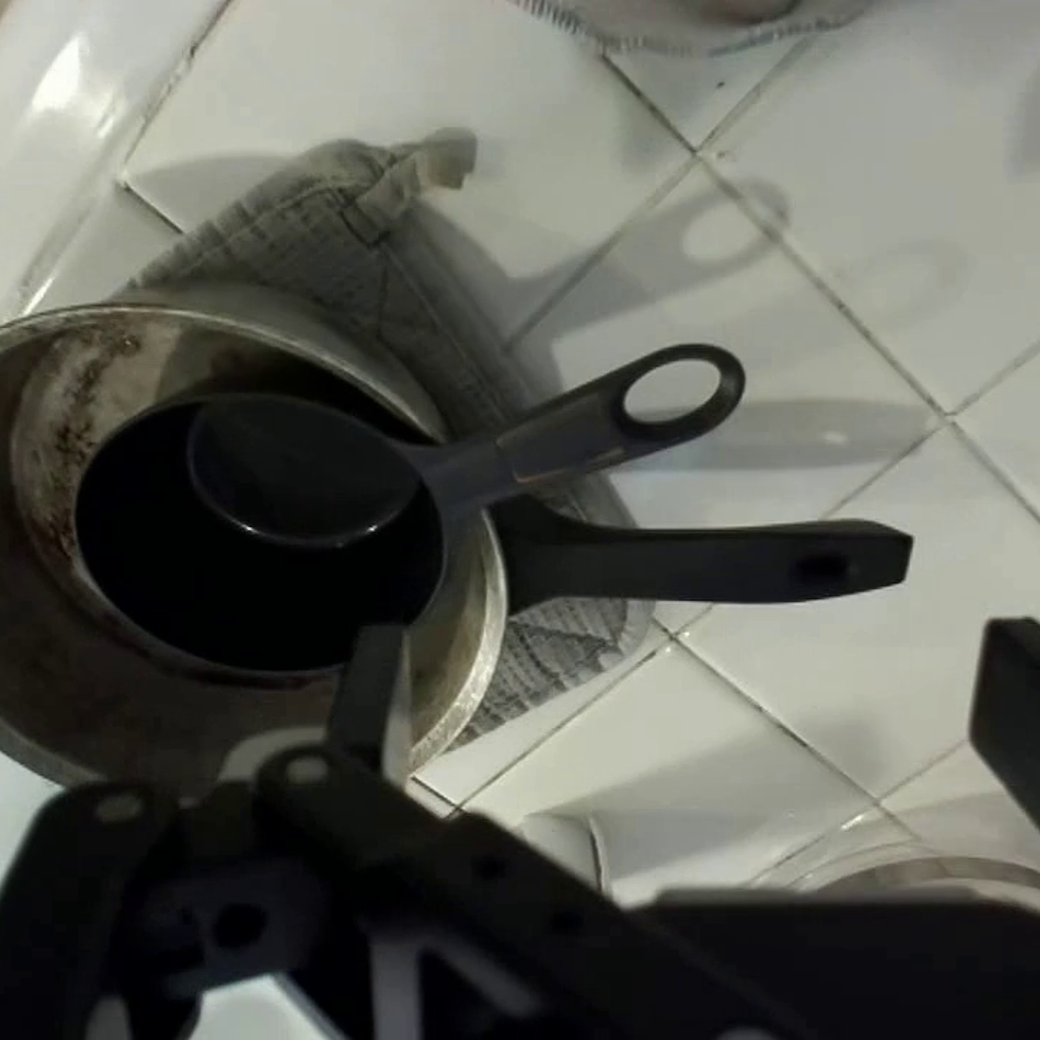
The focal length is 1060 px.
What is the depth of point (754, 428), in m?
0.329
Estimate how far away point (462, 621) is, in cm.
31.3
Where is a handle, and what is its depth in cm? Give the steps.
Pixel: (831, 558)
Edges: (504, 555), (911, 542)
Span in the image = √((911 - 504)² + (555 - 542)²) = 407 px
Actual span ≈ 10.9 cm
Distance = focal length × actual span / span in the image = 1060 × 10.9 / 407 = 28.4 cm
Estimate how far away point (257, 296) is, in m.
0.284
